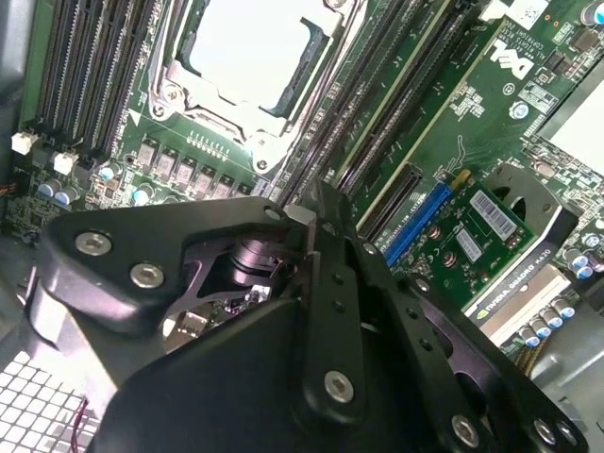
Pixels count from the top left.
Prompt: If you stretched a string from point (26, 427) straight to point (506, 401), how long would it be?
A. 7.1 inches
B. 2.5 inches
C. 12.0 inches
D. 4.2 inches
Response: A.

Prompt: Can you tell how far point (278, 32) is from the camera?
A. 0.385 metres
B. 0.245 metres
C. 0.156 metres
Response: C.

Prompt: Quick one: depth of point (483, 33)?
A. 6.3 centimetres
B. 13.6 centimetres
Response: B.

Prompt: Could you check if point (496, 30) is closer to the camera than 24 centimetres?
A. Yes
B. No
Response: A.

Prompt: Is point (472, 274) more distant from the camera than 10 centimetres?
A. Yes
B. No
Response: A.

